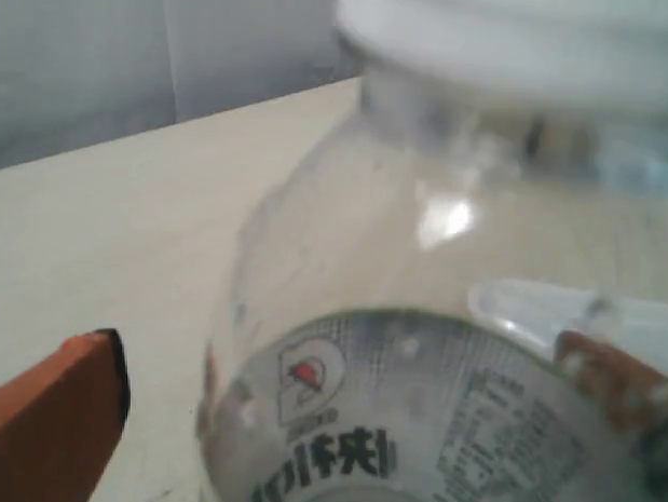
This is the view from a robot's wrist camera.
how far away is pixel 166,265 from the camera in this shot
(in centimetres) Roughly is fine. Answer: 35 cm
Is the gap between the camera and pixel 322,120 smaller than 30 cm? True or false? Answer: false
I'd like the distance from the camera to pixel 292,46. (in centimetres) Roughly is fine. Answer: 66 cm
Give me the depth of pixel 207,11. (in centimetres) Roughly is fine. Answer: 56 cm
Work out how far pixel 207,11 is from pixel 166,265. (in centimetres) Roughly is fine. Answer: 34 cm
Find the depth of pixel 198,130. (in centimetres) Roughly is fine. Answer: 54 cm
